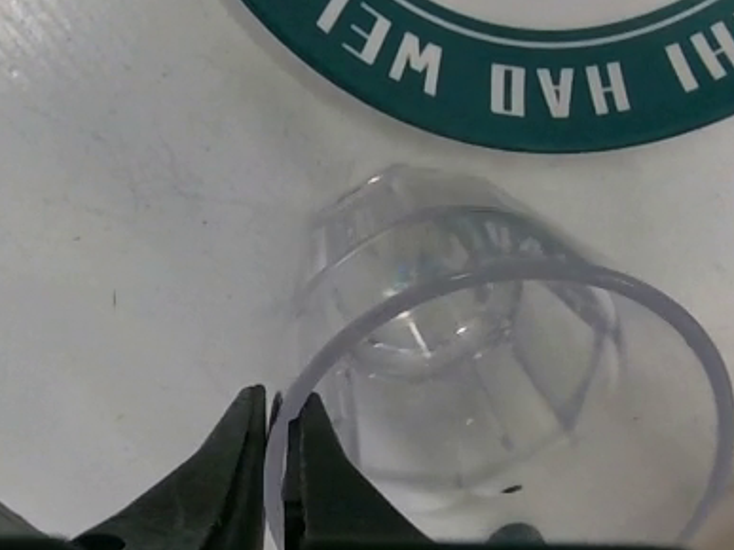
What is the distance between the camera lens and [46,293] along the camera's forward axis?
197mm

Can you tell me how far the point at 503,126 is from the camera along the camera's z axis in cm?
17.9

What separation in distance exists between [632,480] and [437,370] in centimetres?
9.1

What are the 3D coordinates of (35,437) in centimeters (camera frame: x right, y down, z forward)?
(-10.0, 4.9, 21.4)

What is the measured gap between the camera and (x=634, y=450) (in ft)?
0.844

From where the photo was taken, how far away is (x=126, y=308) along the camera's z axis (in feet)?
0.667

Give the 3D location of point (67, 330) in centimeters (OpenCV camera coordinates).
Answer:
(-8.4, 1.6, 20.3)

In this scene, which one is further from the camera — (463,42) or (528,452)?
(528,452)

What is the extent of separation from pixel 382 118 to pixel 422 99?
23mm

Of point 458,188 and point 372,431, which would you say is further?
point 372,431

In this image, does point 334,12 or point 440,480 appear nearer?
point 334,12

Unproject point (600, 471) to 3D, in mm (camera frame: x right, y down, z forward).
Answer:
(80, 67, 258)

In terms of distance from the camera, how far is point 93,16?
0.173m

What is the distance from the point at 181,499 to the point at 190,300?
0.124 m

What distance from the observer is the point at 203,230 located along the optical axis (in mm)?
198

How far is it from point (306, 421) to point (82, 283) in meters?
0.105

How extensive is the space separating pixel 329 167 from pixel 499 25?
5.4 centimetres

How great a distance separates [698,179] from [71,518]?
0.216 meters

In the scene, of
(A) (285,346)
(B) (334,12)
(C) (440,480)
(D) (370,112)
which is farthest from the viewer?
(C) (440,480)

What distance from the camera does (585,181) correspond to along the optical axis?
0.696 ft

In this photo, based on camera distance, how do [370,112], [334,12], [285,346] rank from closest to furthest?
[334,12] < [370,112] < [285,346]

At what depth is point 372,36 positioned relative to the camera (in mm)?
170

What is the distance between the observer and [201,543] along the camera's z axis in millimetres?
72
